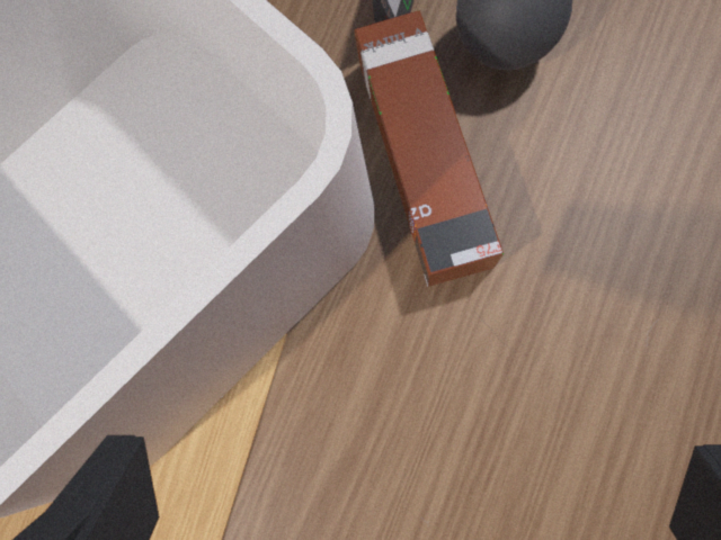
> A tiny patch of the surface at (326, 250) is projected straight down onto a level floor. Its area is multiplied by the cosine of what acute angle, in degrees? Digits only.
90
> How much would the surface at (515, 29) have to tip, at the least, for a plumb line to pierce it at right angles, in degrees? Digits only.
54
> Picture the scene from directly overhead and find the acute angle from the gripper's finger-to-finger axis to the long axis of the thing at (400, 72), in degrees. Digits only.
74
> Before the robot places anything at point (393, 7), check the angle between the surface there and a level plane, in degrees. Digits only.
73
